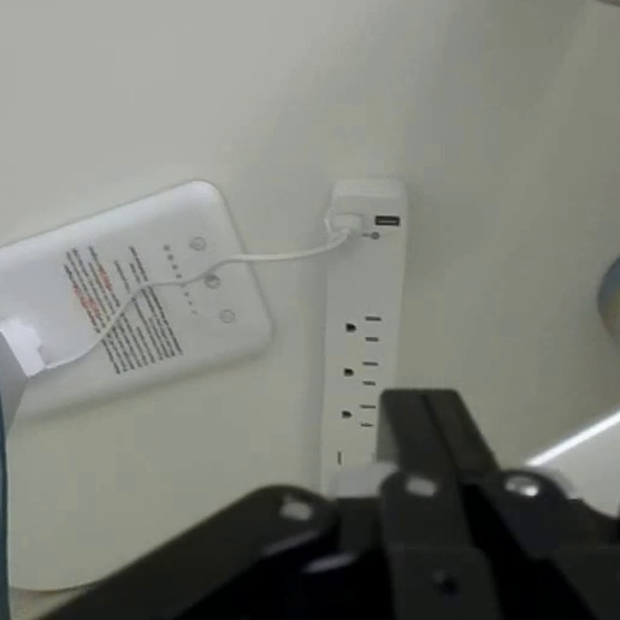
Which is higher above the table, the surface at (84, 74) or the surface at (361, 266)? the surface at (361, 266)
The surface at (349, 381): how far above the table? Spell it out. three centimetres
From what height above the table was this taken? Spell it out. forty-eight centimetres
